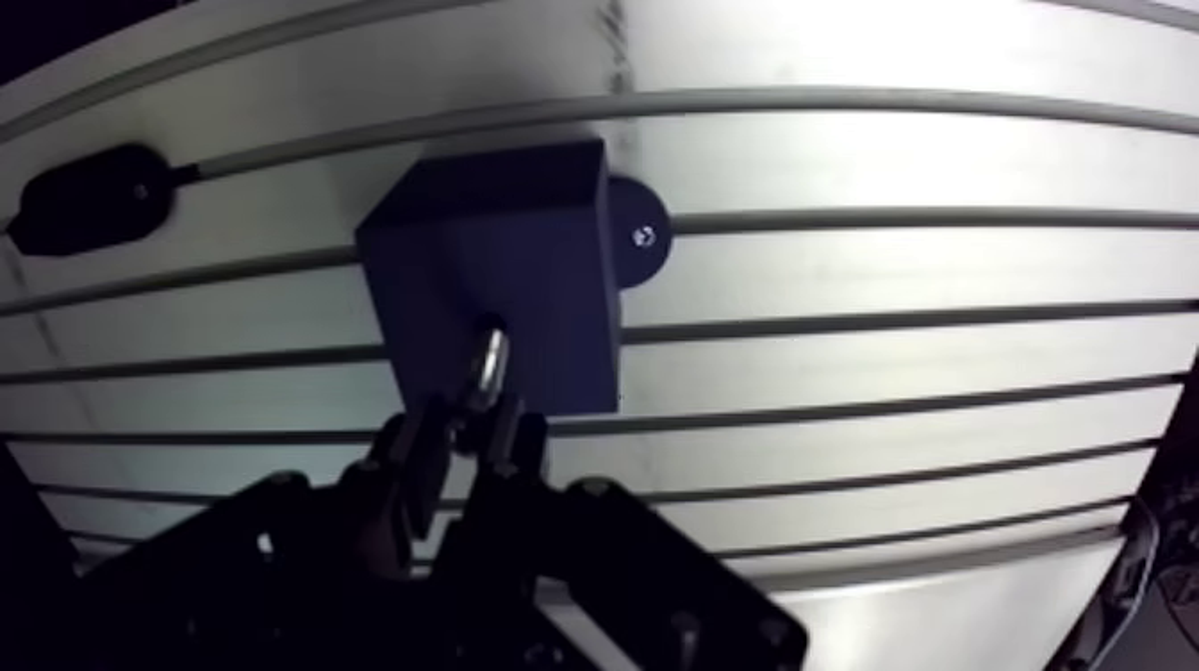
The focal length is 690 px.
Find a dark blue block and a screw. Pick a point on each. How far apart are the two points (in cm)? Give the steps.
Dark blue block: pixel (484, 243), depth ≈ 19.8 cm
Screw: pixel (643, 234), depth ≈ 25.5 cm
Difference in the image plane ≈ 5.2 cm
Depth difference = 25.5 − 19.8 = 5.7 cm
Total distance = √(difference in the image plane² + depth difference²) = √(5.2² + 5.7²) = 7.7 cm
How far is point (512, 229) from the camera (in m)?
0.20
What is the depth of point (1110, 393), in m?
0.30
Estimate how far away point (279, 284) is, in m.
0.29
